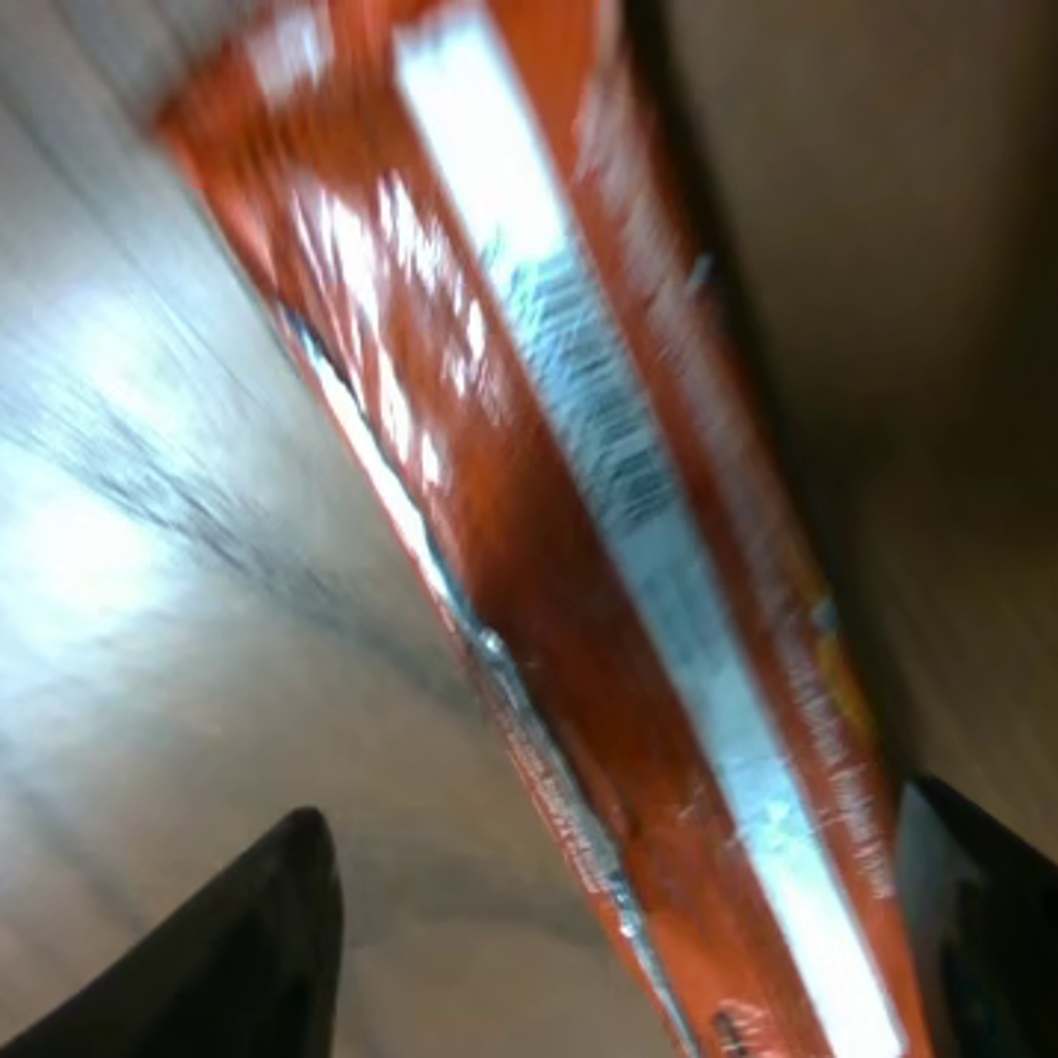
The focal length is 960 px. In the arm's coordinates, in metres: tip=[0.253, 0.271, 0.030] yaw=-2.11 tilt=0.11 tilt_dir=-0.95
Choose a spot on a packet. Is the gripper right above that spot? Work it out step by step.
Packet: pixel (412, 137)
Going straight down, the gripper lands at: (581, 720)
Error right in the picture ≈ -0.017 m
Error up in the picture ≈ 0.070 m
Picture right, in the arm's axes = (cos(yaw), sin(yaw)) = (cos(-2.11), sin(-2.11)) = (-0.513, -0.858)
Picture up, in the arm's axes = (-sin(yaw), cos(yaw)) = (0.858, -0.513)
Move = error right × picture right + error up × picture up = -0.017 × (-0.513, -0.858) + 0.070 × (0.858, -0.513) = (0.069, -0.021) m
Target = tip + move = (0.253, 0.271) + (0.069, -0.021) = (0.322, 0.250) m
Distance to move = √(0.069² + (-0.021)²) = 0.072 m
Lined up (within 0.02 m)? 0.072 ≥ 0.02, so no
